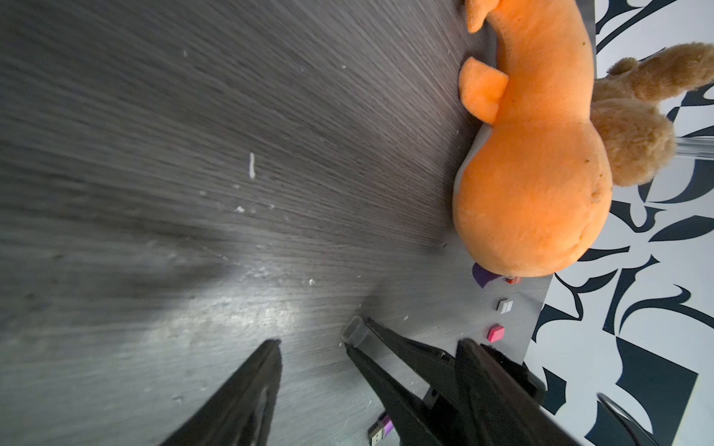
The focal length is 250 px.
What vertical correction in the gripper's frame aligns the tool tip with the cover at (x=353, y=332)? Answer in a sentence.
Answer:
The up/down move of the end effector in its own frame that lines it up with the cover at (x=353, y=332) is 59mm down.
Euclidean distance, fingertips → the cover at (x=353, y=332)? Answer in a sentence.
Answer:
Distance from the claw tips to the cover is estimated at 83mm.
